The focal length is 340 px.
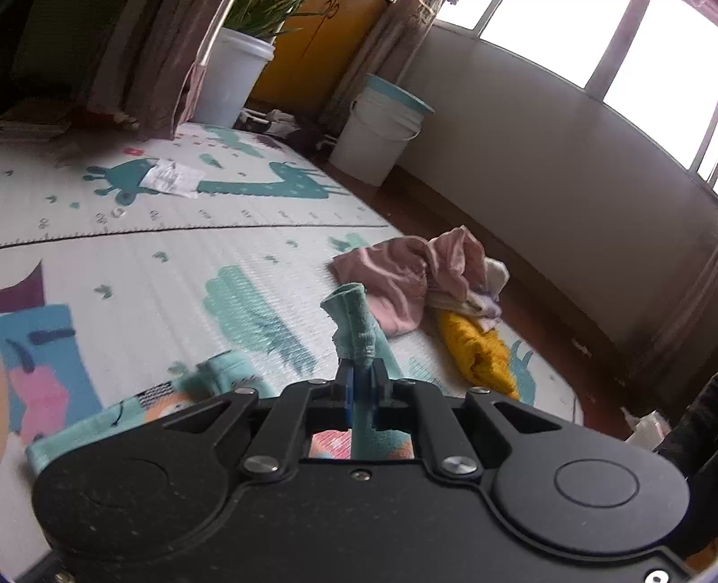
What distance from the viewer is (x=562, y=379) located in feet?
2.594

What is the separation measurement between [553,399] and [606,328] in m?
0.899

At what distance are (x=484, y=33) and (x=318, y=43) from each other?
0.902m

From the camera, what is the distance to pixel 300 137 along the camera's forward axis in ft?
4.421

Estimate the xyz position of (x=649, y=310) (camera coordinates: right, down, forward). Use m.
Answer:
(1.312, 0.087, 1.103)

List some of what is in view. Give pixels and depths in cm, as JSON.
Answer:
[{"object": "play mat", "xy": [180, 277], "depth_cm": 40.2}, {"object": "yellow knit", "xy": [475, 350], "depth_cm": 52.3}, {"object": "pink garment", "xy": [394, 283], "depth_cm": 58.9}]

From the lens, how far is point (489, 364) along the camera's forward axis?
1.722 ft

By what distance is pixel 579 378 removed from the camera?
87.2 cm

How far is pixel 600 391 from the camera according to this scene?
0.893 metres

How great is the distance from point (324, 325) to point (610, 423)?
0.911 meters

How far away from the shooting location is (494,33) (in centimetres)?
130.3

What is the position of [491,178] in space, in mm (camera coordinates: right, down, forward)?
(625, -540, 1456)

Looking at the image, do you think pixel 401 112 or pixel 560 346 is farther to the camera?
pixel 401 112

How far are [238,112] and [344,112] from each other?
0.646 m

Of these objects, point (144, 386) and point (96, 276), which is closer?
point (144, 386)

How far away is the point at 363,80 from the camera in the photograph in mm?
1475

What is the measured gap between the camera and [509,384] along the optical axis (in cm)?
54.1

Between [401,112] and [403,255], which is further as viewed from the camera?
[401,112]
